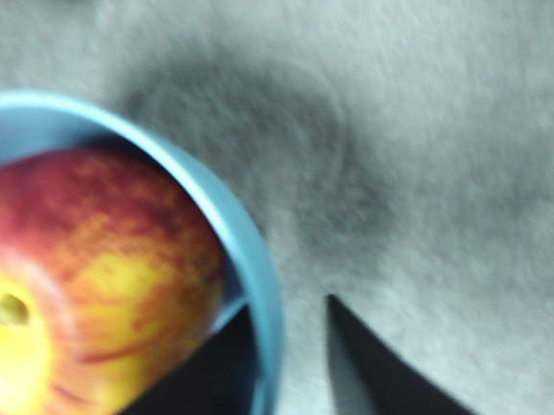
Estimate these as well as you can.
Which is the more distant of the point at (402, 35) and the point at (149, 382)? point at (402, 35)
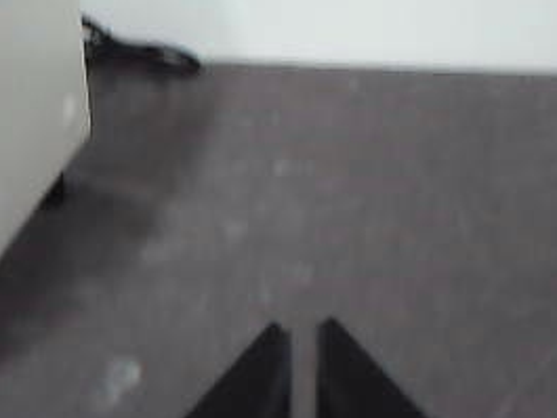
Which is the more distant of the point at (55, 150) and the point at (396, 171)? point at (396, 171)
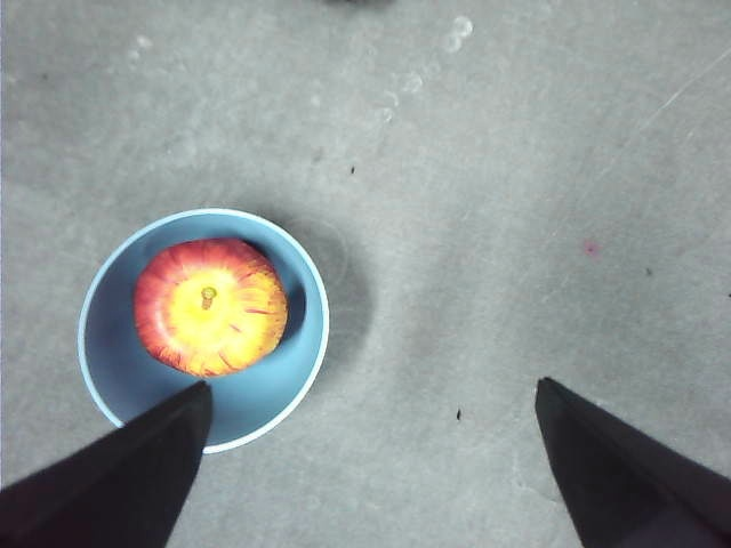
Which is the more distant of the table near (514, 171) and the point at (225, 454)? table near (514, 171)
